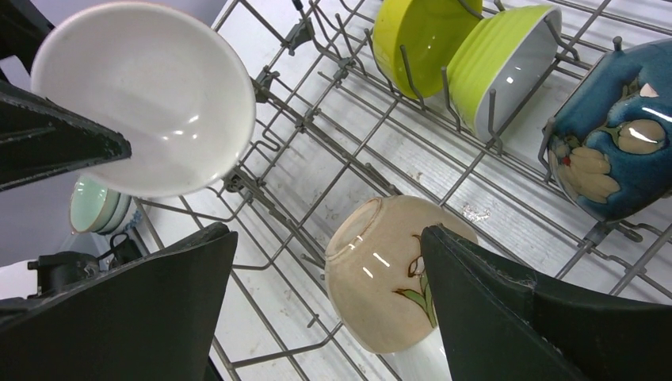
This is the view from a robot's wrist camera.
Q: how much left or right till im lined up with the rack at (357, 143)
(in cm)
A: 3.3 cm right
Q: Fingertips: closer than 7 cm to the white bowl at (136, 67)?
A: no
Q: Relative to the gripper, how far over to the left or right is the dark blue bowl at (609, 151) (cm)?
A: 15.7 cm right
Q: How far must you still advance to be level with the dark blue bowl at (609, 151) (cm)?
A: 5.6 cm
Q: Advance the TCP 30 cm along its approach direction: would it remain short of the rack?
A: no
